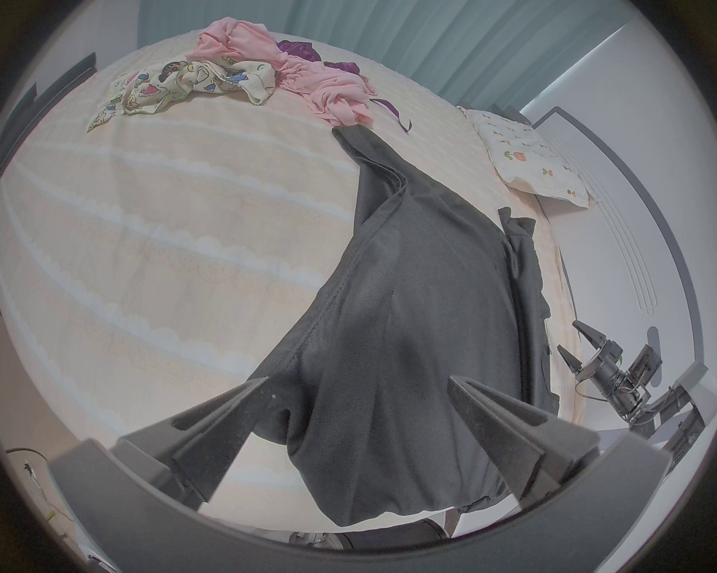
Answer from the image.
the spot at pixel (307, 351) depth estimate ... 13.4cm.
the spot at pixel (316, 254) depth ... 16.4cm.
camera-to-spot at pixel (426, 177) distance ... 26.3cm.
the spot at pixel (205, 310) camera depth ... 11.7cm.
camera depth of the spot at pixel (230, 146) ... 16.3cm.
